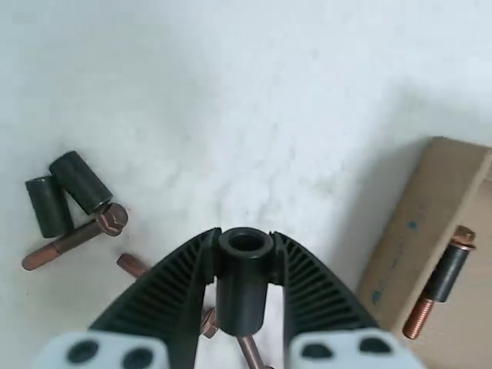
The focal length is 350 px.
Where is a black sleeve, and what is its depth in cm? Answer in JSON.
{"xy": [242, 295], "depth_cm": 12.2}
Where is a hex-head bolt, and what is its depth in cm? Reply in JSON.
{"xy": [73, 237], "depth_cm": 20.0}
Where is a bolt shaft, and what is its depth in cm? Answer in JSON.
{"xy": [253, 353], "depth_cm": 21.6}
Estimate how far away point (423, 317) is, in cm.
19.9
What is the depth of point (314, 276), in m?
0.10
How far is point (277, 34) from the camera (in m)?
0.18
